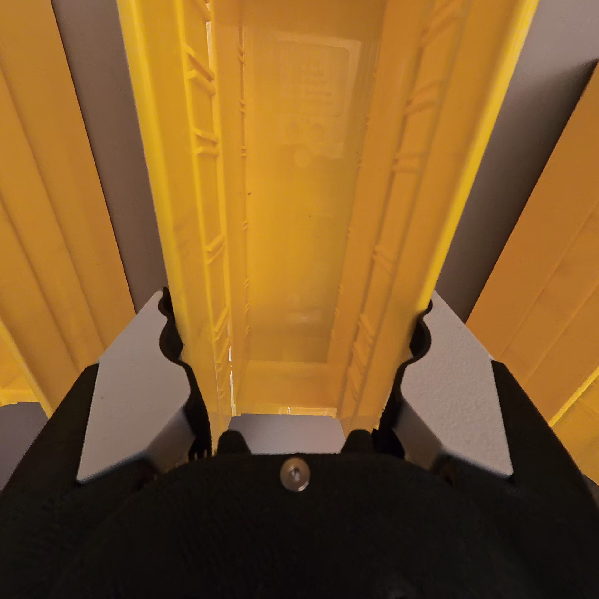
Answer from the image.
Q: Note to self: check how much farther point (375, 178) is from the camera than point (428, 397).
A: around 77 millimetres
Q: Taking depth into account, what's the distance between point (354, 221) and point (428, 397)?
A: around 136 millimetres
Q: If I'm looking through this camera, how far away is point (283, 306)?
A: around 217 millimetres
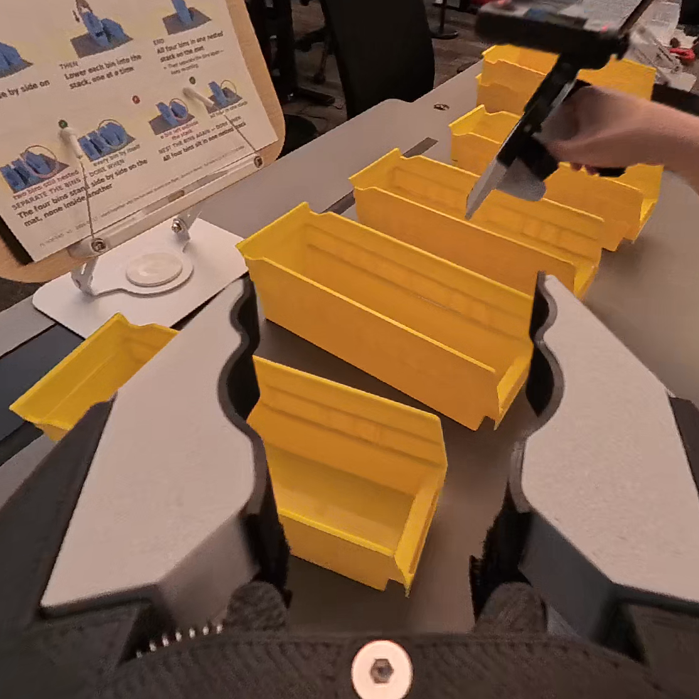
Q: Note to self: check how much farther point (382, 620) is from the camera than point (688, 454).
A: around 295 millimetres
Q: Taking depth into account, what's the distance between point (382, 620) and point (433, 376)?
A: around 192 millimetres
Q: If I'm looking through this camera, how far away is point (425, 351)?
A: around 425 millimetres
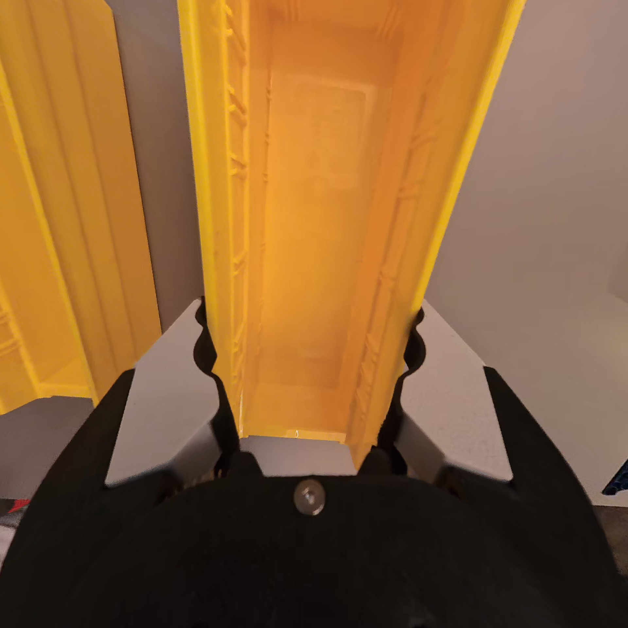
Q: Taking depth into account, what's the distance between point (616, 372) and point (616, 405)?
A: around 51 millimetres
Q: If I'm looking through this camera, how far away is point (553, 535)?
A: around 48 millimetres
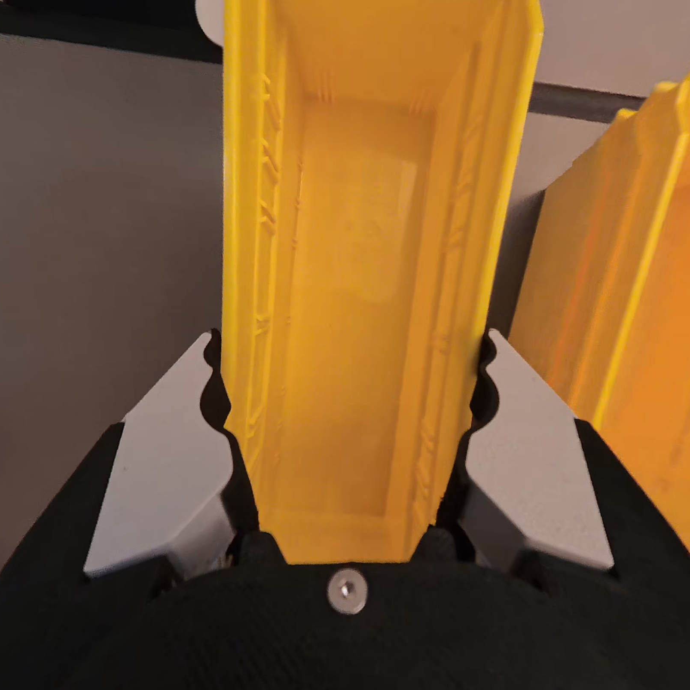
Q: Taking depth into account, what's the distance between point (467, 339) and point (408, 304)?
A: around 88 millimetres
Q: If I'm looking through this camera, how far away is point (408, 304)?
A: around 218 millimetres
